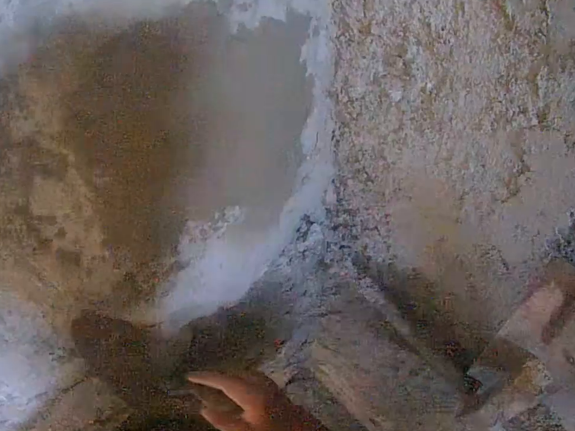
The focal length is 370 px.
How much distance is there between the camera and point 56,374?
300 millimetres

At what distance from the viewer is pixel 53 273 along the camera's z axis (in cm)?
24.1

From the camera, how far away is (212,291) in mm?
486

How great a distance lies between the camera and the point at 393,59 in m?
0.323

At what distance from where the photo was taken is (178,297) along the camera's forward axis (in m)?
0.423

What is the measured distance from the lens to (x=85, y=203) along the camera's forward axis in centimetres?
23.6

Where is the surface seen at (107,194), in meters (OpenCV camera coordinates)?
(-0.132, -0.018, 0.249)

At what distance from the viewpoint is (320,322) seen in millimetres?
970

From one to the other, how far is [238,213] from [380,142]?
183 mm

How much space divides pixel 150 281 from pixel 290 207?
0.220m

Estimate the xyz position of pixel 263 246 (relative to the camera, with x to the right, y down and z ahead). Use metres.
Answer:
(-0.035, 0.045, 0.531)

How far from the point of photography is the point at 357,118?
404 mm

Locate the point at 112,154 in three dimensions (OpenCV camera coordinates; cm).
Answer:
(-12.0, -4.6, 23.4)

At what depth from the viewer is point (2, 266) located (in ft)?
0.642
